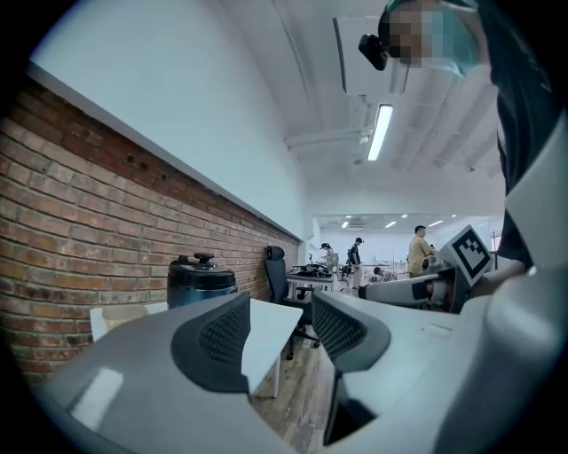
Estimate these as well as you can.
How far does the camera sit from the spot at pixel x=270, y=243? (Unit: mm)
Roughly 1725mm from the viewpoint.
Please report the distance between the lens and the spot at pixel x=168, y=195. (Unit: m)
0.556m, roughly.
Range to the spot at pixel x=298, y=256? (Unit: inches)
126.8in.
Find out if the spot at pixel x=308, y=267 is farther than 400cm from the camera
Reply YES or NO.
NO
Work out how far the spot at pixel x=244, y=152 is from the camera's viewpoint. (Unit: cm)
Close to 95.1cm.
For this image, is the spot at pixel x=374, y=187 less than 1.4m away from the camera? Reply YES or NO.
NO
